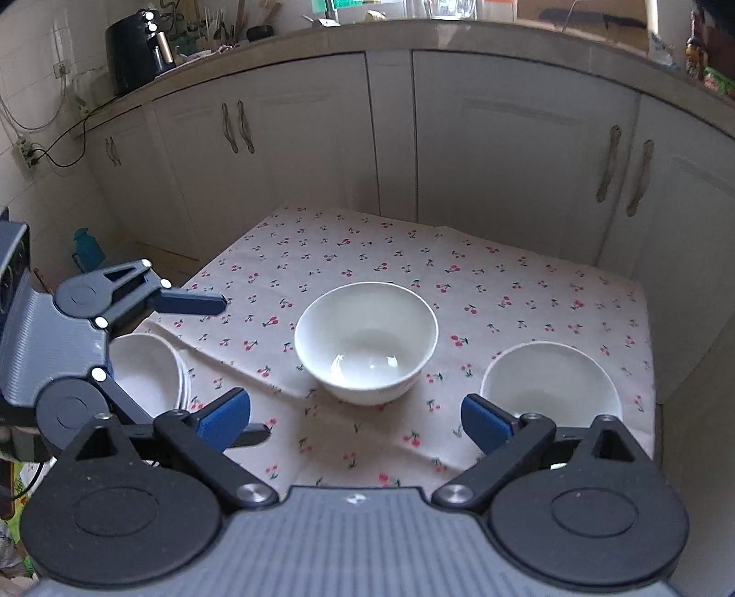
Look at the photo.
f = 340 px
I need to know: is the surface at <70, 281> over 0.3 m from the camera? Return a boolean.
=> false
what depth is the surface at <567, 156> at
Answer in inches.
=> 17 in
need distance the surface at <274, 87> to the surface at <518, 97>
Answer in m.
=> 0.49 m
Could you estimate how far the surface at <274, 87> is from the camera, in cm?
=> 60 cm
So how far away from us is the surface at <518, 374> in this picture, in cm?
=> 24 cm
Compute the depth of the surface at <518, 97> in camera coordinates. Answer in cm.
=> 42 cm
